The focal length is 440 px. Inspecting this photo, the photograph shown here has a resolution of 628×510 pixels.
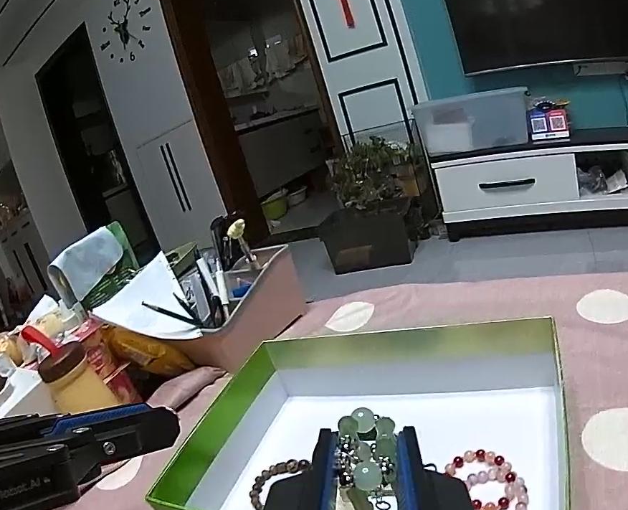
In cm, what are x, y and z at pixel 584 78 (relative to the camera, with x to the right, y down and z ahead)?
(116.6, -85.7, 161.1)

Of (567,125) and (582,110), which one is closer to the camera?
(567,125)

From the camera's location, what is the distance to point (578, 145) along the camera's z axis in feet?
4.872

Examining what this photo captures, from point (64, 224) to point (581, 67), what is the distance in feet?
12.633

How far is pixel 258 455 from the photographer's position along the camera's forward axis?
0.378 m

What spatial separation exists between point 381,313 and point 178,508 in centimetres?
37.3

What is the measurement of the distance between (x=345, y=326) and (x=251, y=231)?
2.477 metres

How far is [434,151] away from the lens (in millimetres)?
1799

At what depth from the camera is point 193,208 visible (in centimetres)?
293.5

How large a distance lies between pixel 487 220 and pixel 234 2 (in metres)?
3.526

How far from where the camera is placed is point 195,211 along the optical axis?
9.675ft

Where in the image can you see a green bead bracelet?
(366, 452)

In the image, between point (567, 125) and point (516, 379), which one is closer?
point (516, 379)

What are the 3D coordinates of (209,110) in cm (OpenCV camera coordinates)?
(-67.7, -93.9, 268.2)

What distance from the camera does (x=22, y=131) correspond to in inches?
123.20

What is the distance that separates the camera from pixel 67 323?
66.5cm

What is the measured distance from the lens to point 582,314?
41.3cm

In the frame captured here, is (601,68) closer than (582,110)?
Yes
